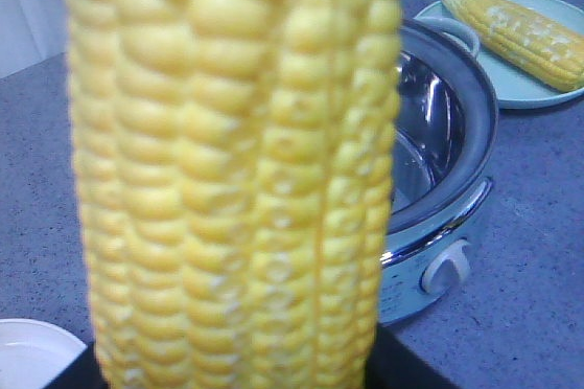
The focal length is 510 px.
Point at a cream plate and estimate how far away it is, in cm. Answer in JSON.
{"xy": [519, 91], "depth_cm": 50.6}
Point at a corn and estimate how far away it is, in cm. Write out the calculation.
Position in the image: (532, 41)
Edge pixels: (504, 57), (529, 9)
Apparent size = sqrt((529 - 504)**2 + (57 - 9)**2) = 54 px
True size ~ 5.2 cm
Distance = focal length * true size / apparent size = 510 * 5.2 / 54 = 49.1 cm
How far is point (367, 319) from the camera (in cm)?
8.4
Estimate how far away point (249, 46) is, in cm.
6.3
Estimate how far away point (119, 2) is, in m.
0.061
